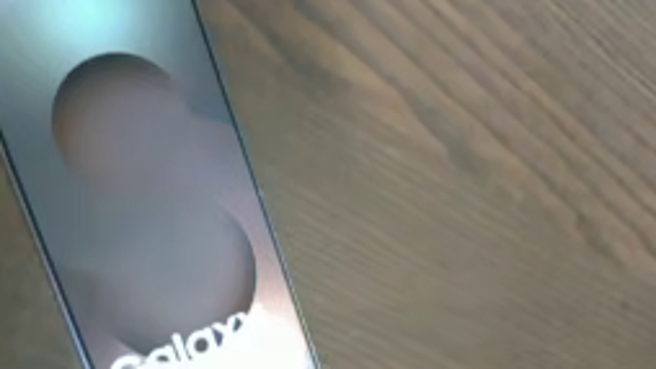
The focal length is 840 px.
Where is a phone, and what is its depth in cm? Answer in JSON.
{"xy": [86, 42], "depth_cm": 26.7}
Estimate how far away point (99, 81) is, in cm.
26.9
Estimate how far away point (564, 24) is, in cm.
38.8
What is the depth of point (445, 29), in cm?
35.2
